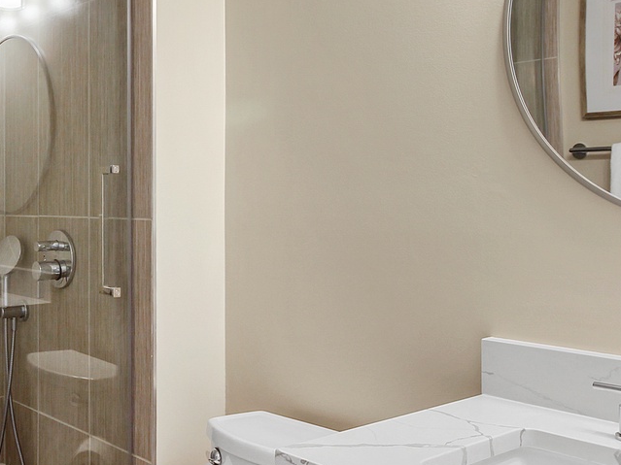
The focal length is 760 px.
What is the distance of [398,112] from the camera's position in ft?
5.77

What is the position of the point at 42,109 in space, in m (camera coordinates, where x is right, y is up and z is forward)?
(-0.67, 0.31, 1.79)

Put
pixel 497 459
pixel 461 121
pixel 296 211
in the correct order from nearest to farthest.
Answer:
1. pixel 497 459
2. pixel 461 121
3. pixel 296 211

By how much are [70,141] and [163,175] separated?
0.91ft

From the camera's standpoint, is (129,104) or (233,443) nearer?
(233,443)

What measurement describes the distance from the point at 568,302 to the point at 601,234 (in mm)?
136

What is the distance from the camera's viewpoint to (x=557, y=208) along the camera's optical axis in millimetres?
1547

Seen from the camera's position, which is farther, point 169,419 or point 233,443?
point 169,419

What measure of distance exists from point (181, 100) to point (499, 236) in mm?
915

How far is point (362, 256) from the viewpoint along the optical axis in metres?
1.83

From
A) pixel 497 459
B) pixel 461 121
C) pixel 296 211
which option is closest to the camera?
pixel 497 459

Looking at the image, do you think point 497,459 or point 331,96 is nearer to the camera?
point 497,459

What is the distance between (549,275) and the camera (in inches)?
61.1

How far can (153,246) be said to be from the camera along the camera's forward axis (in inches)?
78.3

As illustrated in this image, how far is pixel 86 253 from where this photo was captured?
1914 millimetres

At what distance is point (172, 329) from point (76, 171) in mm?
508

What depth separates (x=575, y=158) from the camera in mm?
1509

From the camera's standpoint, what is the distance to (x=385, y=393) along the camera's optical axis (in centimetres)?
179

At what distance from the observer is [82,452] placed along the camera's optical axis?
75.0 inches

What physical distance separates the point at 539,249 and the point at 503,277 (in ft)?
0.29

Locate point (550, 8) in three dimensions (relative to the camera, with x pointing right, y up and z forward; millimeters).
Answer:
(420, 415, 1543)

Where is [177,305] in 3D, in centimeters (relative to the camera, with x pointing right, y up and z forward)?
(-37, -20, 206)

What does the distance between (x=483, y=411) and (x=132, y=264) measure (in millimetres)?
989
